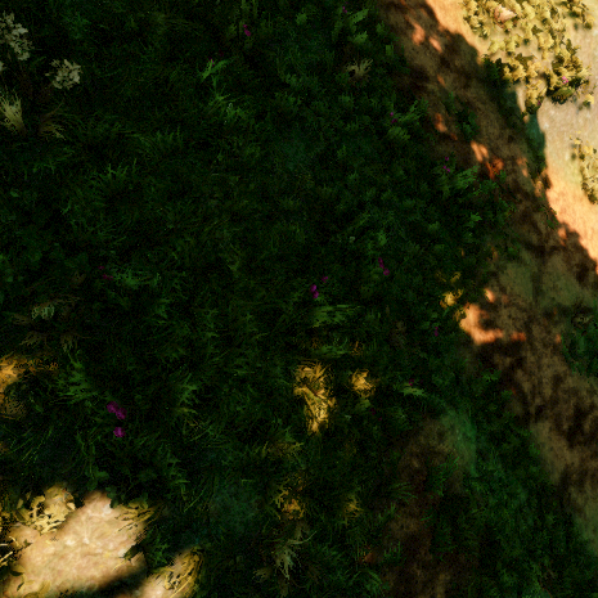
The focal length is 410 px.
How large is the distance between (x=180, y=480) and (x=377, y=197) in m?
3.45

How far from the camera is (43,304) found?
2620mm

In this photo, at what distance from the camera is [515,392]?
551cm

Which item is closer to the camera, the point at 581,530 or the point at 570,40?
the point at 581,530

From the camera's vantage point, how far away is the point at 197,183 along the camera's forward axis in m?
3.03

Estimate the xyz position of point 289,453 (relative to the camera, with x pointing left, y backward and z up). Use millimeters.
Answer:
(56, -3037, -1143)

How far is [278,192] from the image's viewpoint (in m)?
3.54

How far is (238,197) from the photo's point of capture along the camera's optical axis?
3167mm

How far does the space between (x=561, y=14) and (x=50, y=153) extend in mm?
9371

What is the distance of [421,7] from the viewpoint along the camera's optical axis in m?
6.53

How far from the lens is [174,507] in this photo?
2817 mm

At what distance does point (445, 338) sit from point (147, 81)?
3987 mm

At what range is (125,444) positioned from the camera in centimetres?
265

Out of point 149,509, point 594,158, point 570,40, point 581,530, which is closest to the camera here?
point 149,509

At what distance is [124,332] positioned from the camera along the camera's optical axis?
2.83 m

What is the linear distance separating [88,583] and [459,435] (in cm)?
349

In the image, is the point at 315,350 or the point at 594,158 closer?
the point at 315,350

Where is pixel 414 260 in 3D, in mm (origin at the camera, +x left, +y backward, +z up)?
(-1432, -4940, 470)

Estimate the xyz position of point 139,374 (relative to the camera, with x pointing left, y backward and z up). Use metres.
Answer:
(0.99, -2.69, -0.48)

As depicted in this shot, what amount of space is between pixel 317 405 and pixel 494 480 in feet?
8.69

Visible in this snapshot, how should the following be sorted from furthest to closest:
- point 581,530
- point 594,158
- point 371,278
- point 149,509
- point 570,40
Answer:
point 594,158 → point 570,40 → point 581,530 → point 371,278 → point 149,509

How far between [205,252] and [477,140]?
545 centimetres
